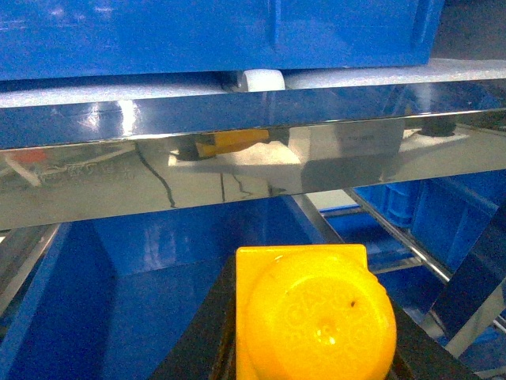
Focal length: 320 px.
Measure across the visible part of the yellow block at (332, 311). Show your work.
Real span ~ 3.3 cm
Edges: (236, 311), (393, 311)
Span in pixels = 393 - 236 = 157 px
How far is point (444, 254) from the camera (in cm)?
62.8
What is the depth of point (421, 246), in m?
0.71
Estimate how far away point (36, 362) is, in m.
0.31
